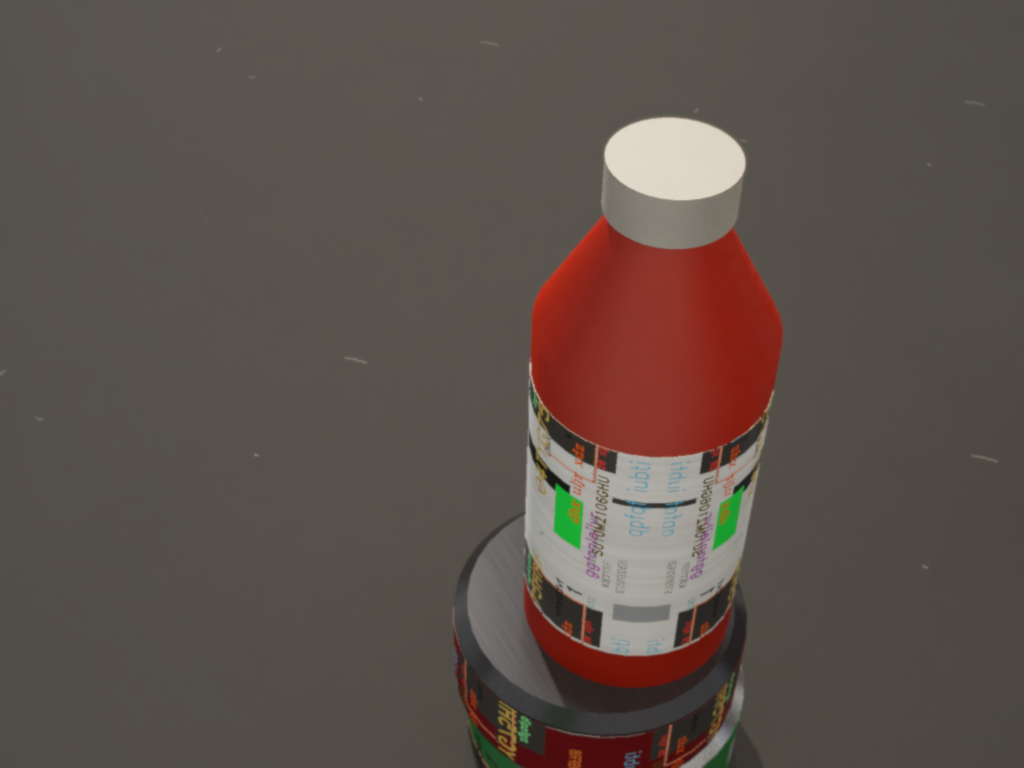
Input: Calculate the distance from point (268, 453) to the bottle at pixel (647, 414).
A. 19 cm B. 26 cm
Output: B
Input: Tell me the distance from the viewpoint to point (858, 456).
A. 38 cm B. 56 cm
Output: B
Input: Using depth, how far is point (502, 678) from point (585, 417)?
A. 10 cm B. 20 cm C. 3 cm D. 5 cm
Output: A
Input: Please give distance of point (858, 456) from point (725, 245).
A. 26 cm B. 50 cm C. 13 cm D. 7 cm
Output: A
